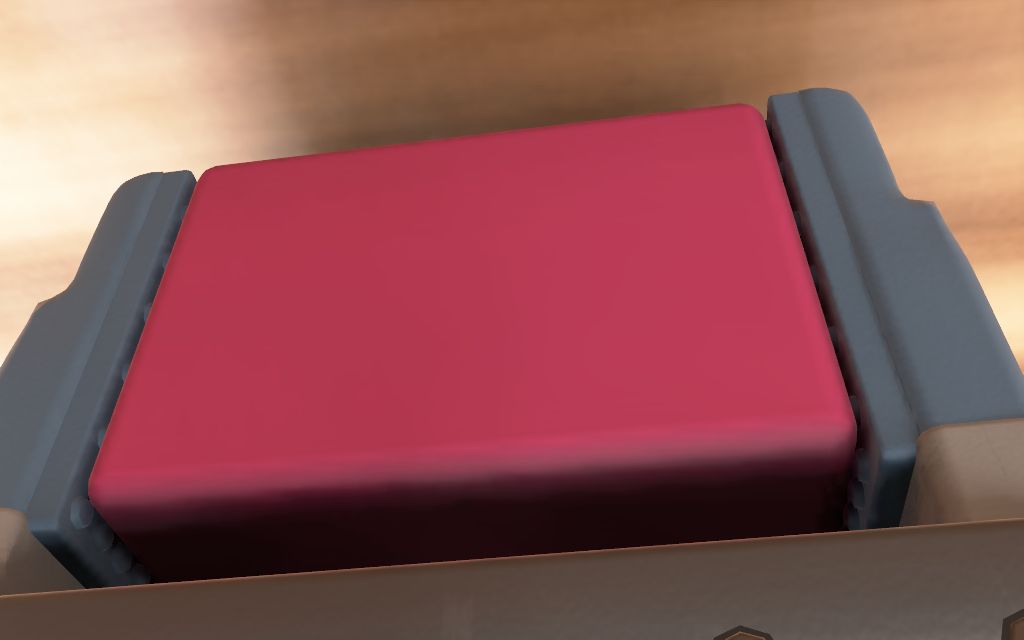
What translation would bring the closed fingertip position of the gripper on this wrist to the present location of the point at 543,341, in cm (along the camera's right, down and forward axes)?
(0.5, 1.2, -4.0)

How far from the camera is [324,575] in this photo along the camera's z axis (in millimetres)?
70

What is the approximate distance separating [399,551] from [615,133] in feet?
0.174

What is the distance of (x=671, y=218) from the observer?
0.329ft

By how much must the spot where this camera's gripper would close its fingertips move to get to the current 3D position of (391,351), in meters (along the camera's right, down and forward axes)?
(-0.009, 0.013, -0.038)

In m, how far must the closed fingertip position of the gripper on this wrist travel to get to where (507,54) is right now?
0.028

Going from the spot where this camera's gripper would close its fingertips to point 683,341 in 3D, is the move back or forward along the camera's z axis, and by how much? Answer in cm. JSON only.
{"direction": "back", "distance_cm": 4.2}

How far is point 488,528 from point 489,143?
0.047 meters

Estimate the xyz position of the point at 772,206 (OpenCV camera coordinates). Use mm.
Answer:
(27, -12, 99)

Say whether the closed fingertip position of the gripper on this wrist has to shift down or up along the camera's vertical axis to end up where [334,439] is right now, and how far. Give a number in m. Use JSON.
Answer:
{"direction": "down", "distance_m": 0.021}

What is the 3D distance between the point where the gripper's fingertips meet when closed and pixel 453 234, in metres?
0.028

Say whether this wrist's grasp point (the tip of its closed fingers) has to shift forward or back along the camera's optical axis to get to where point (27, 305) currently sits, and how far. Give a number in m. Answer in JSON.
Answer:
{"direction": "forward", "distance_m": 0.042}

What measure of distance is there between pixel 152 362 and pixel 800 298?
64 millimetres

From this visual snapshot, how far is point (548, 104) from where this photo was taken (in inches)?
5.58

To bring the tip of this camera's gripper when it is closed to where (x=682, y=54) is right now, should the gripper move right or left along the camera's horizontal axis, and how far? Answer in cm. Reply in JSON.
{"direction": "right", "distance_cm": 2.6}

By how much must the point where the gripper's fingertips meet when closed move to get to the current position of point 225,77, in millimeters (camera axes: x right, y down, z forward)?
(-39, -25, 8)

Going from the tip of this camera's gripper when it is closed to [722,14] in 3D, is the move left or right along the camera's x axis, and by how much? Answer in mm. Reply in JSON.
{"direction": "right", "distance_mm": 31}

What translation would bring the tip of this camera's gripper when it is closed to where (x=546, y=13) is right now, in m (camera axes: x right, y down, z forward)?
(0.007, -0.031, 0.000)

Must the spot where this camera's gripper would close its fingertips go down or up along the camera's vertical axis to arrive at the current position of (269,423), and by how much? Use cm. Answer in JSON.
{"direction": "down", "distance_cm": 2.0}

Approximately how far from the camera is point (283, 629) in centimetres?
6.7
